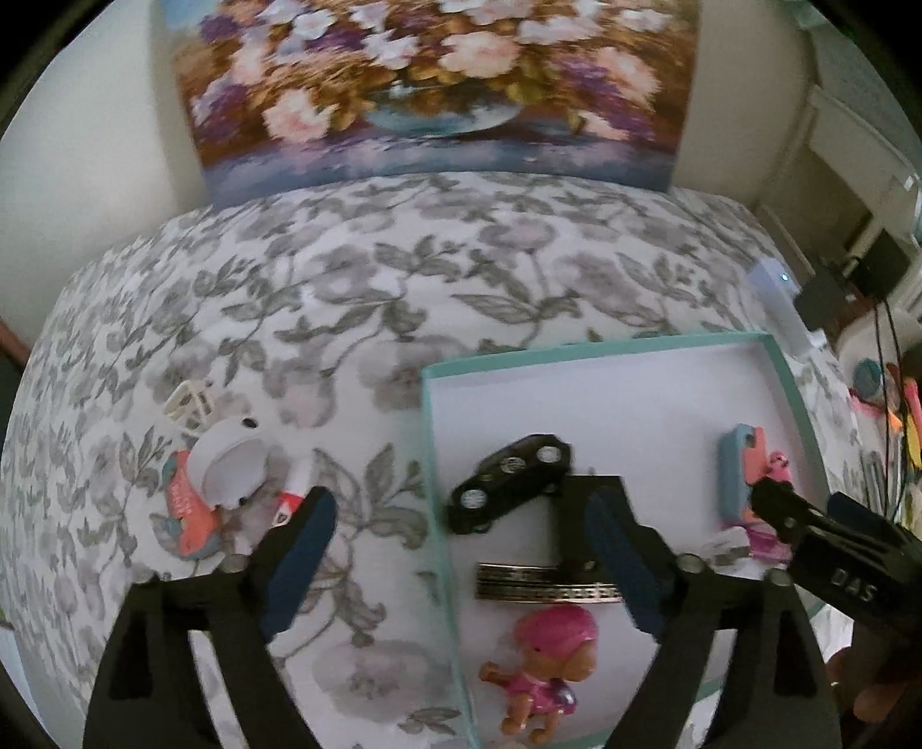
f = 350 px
**Zoomed in at the bottom of this image and scrolling up, which of the pink doll or the black toy car comes into view first?**
the pink doll

**If you read the photo like a line of English text, does the blue-and-orange case at column 740, row 467 come after or before the middle?**
after

**Pushing the blue-and-orange case at column 740, row 467 from its right side in the image, would it travel toward the edge or the middle of the photo?**
the middle

**Suppose the wrist-camera picture is spun 180 degrees. Of the pink doll or the black toy car, which ends up closer to the image's top?**
the pink doll

